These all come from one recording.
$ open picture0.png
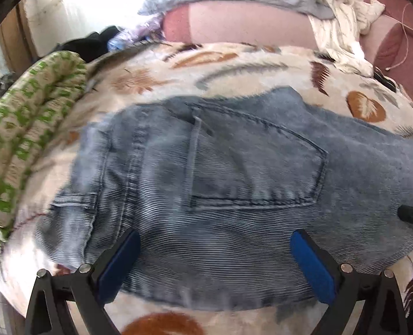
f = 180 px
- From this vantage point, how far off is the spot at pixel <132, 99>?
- about 28.2cm
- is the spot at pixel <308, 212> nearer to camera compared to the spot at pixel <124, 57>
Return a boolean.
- true
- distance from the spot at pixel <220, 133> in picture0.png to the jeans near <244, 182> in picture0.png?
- about 4.7cm
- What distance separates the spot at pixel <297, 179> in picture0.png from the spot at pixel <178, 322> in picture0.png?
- about 14.2cm
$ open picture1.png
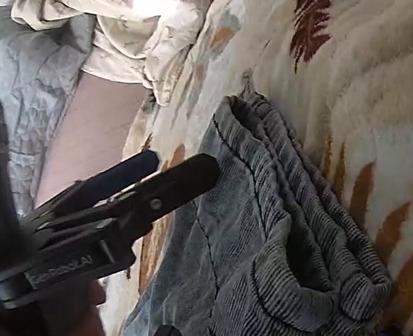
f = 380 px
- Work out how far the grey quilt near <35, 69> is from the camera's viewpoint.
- about 65.2cm
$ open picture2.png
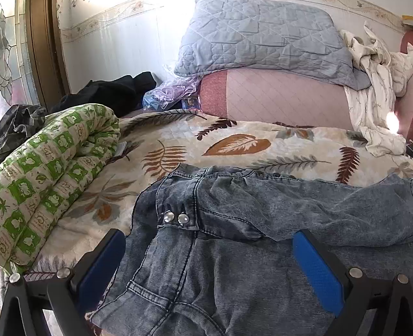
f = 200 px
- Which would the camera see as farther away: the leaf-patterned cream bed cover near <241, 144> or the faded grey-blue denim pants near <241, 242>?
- the leaf-patterned cream bed cover
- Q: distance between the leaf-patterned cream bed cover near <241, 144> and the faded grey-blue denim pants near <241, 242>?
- about 30.4cm
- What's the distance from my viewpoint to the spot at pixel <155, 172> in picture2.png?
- about 41.6cm
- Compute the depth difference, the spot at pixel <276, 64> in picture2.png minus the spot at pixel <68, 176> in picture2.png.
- about 20.0cm
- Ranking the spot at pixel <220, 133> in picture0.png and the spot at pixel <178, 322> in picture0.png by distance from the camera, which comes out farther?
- the spot at pixel <220, 133> in picture0.png
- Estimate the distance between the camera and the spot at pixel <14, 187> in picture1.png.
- about 78.4cm
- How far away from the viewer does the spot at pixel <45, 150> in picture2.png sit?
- about 27.9cm
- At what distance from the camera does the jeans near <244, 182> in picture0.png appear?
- about 11.8cm
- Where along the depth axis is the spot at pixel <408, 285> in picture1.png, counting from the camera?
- about 9.8cm
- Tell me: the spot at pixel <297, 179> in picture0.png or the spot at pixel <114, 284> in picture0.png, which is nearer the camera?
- the spot at pixel <114, 284> in picture0.png
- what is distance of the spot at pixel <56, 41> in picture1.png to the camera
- about 67.4cm
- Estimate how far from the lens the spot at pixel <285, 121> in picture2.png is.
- about 59.1cm
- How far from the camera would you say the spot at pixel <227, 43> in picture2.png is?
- about 53.3cm
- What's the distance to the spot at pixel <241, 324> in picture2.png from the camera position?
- about 14.7cm
